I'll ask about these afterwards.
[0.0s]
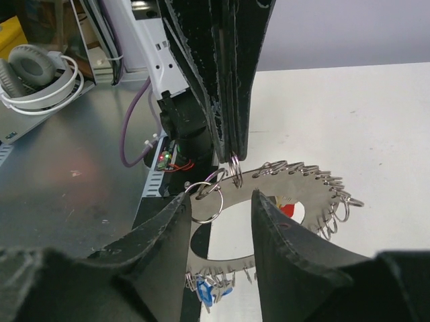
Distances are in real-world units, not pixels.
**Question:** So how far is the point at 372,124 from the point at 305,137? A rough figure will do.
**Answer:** 5 inches.

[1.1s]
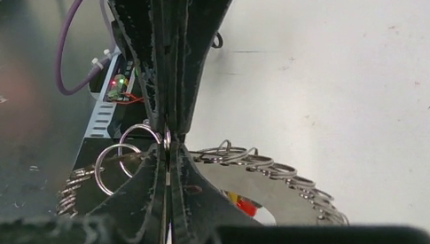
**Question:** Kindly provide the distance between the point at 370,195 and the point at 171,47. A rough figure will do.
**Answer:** 13 inches.

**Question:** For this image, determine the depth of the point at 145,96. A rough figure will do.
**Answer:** 5 inches.

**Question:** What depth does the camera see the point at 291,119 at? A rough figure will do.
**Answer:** 18 inches.

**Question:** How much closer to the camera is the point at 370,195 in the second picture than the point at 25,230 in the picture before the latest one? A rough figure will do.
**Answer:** 4 inches.

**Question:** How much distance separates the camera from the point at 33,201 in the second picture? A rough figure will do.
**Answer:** 16 inches.

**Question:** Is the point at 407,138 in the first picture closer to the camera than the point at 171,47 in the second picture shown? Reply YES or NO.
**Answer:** NO.

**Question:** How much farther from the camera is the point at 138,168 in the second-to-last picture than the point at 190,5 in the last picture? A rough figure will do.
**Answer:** 17 inches.

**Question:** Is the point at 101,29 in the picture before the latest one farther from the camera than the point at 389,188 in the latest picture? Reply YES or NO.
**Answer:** YES.

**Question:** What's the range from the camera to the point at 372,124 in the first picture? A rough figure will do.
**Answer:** 21 inches.

